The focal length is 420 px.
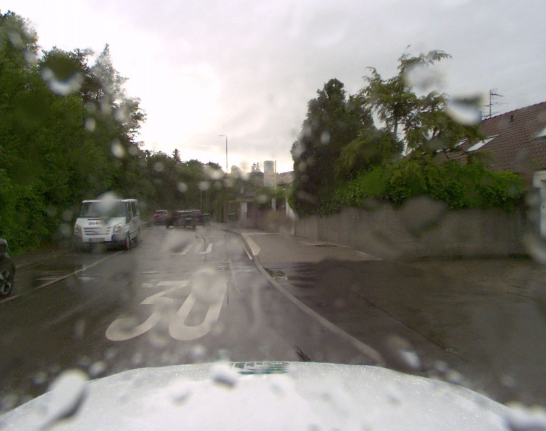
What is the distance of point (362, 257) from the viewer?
462 inches

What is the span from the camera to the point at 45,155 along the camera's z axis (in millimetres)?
17300

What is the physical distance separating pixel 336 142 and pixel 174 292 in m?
8.04

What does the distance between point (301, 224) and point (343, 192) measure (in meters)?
4.95

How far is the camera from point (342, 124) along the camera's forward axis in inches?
552

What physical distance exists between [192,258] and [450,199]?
728 cm

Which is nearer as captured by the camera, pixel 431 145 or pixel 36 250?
pixel 431 145

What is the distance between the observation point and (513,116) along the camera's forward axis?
2169cm

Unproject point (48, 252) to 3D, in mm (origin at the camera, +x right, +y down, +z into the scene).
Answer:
(-7821, 1260, 14180)

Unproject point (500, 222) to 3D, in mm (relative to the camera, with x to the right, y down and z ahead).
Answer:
(6190, 171, 11879)

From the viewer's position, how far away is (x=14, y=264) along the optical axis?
768 cm

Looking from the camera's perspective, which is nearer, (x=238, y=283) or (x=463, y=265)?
(x=238, y=283)

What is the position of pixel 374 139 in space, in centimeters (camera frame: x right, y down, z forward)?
(292, -218, 1232)

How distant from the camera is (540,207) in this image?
12013 millimetres

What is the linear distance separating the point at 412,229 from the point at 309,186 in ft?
16.1

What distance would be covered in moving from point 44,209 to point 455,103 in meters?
15.0

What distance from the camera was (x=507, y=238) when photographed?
11931 mm

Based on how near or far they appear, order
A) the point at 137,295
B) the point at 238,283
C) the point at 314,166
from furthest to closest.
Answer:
the point at 314,166 > the point at 238,283 > the point at 137,295

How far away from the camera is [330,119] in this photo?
13.8 meters

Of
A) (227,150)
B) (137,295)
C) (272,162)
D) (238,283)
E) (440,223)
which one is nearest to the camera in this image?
(137,295)

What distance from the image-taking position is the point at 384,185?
36.5 feet

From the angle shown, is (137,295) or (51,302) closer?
(137,295)

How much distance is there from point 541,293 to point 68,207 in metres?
20.8
